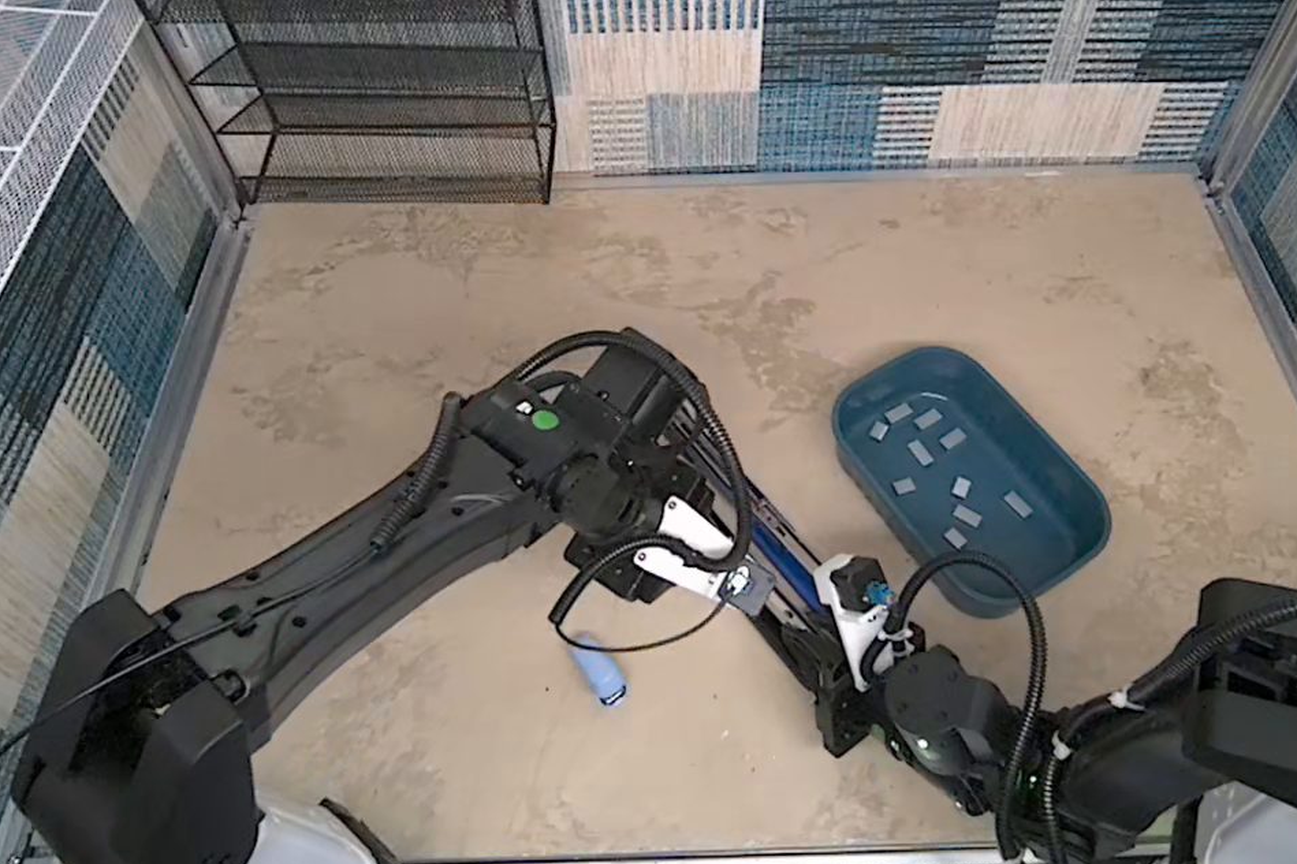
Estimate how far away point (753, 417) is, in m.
1.031
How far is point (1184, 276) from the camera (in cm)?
113.9
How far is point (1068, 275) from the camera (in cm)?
114.1
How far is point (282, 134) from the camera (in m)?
1.181
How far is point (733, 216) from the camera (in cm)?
120.4
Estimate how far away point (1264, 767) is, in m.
0.470
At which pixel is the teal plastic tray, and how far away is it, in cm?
(958, 461), 99.3 cm
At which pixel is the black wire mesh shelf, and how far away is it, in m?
(342, 48), 1.123 m
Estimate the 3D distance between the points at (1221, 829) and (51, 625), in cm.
93.4
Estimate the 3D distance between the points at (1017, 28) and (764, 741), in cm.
77.1
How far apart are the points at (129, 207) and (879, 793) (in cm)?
90.3
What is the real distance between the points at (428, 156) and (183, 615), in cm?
84.5
